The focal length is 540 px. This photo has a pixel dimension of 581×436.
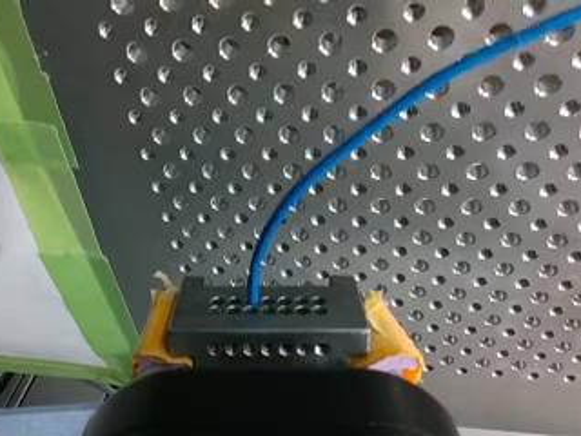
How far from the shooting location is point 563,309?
0.966 ft

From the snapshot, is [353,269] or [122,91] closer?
[122,91]

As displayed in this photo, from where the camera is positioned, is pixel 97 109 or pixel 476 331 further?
pixel 476 331

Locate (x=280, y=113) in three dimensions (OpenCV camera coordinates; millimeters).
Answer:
(-4, -45, 238)

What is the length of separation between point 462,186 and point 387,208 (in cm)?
3.5

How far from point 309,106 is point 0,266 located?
0.774 feet

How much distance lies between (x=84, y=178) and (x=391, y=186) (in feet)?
0.510

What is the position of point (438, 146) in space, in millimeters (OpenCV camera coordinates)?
(63, -30, 238)

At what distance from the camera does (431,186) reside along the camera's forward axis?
0.253 meters

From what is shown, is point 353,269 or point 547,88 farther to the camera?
point 353,269

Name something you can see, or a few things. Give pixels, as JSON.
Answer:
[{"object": "blue cable", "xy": [325, 171]}]

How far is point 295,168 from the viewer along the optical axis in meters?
0.260

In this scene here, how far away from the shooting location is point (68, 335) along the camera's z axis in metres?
0.387

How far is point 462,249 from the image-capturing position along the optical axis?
0.276 metres

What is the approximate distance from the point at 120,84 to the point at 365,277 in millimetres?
159

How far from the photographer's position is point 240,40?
0.716ft

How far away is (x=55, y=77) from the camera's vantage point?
0.241 m

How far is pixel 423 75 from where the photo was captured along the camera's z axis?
218 millimetres
